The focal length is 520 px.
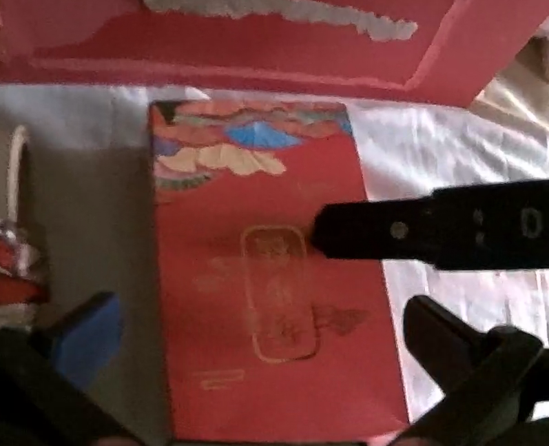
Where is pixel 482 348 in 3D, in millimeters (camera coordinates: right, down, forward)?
(45, 28, 103)

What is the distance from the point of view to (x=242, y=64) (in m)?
0.22

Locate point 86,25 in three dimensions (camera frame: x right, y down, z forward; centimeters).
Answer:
(-7.7, -7.9, 18.7)

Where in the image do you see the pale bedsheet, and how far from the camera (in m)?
[494, 145], 0.269 m

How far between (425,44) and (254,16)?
0.08m

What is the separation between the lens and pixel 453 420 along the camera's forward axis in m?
0.07

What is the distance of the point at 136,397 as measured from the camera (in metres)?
0.18

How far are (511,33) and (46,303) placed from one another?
23.9 cm

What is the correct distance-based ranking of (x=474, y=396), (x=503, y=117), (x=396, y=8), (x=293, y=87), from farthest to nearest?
(x=503, y=117)
(x=293, y=87)
(x=396, y=8)
(x=474, y=396)

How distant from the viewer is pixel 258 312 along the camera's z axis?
0.528 feet

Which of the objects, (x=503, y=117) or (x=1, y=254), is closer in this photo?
(x=1, y=254)

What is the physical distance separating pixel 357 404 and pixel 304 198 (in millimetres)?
73

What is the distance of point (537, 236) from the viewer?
97 millimetres

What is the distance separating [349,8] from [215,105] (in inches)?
2.72

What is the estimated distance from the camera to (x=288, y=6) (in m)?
0.19

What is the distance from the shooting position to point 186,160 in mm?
176

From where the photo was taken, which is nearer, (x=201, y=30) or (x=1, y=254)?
(x=1, y=254)

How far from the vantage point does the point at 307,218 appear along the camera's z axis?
17.8cm
